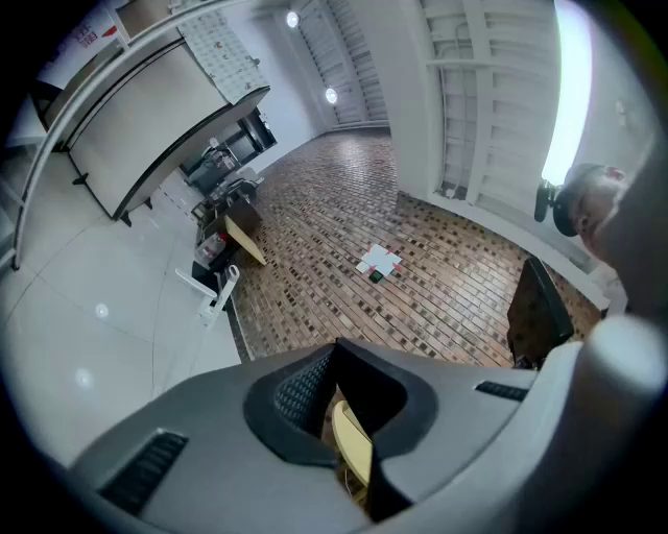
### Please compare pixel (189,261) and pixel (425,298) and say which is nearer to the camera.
Pixel (425,298) is closest.

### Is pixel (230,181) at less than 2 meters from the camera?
Nope.

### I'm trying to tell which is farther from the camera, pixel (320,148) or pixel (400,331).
Looks like pixel (320,148).

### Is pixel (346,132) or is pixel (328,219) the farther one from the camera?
I'd go with pixel (346,132).

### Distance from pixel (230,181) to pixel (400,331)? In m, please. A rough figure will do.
Just about 5.7 meters.

